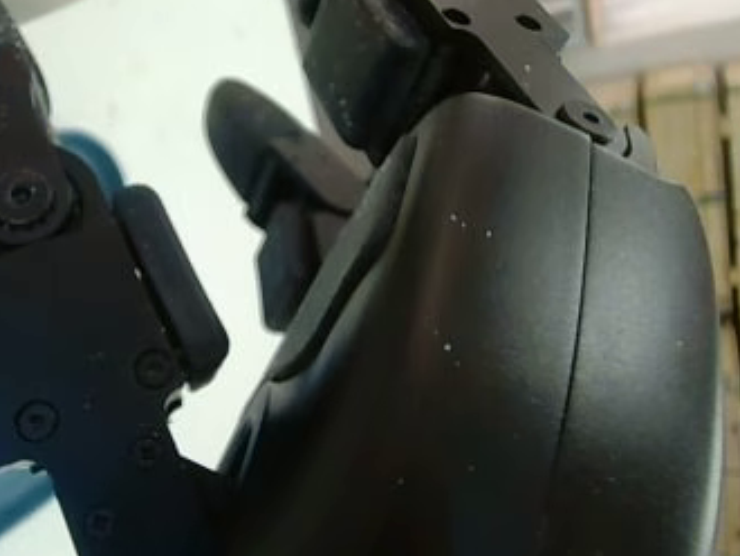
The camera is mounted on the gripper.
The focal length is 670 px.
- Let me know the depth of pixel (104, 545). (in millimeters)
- 67 mm
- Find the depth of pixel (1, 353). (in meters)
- 0.068 m
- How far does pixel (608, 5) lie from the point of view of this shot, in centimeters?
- 321.9 cm
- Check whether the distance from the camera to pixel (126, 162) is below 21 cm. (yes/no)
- no
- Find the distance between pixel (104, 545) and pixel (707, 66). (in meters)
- 3.440 m
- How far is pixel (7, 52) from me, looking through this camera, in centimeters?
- 7.6 cm
